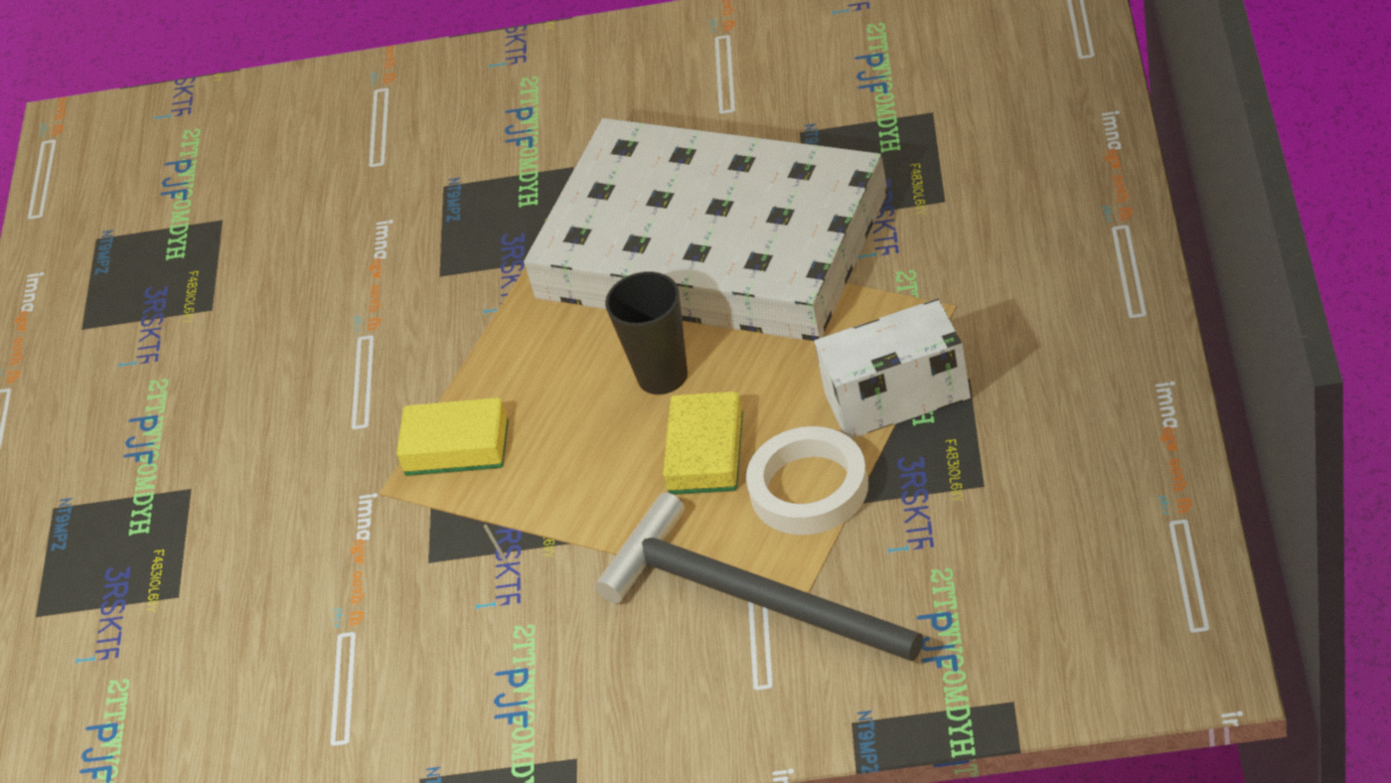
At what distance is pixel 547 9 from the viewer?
437.1 centimetres

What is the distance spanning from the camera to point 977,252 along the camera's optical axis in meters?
2.700

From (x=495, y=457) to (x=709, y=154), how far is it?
39.4cm

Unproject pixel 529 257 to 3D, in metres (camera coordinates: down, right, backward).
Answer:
(-0.128, -0.160, -2.722)

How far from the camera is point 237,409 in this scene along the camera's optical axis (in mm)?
2728

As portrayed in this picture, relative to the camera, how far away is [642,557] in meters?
2.487

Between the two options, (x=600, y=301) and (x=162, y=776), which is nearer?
(x=162, y=776)

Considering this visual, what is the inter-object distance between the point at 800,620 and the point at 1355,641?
44.49 inches

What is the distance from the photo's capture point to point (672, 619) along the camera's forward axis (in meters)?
2.462

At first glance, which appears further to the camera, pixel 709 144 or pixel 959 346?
pixel 709 144

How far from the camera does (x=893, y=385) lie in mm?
2532

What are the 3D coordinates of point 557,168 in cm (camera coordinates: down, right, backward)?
(-22.7, -14.0, -288.4)

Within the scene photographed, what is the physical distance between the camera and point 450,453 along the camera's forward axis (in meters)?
2.601

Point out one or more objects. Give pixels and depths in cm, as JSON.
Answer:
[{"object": "box", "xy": [711, 225], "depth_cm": 270.9}]

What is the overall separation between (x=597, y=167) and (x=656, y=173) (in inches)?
2.44

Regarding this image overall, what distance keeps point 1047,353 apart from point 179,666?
32.77 inches

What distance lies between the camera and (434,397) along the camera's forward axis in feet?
8.836

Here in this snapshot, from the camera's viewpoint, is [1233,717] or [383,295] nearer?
[1233,717]
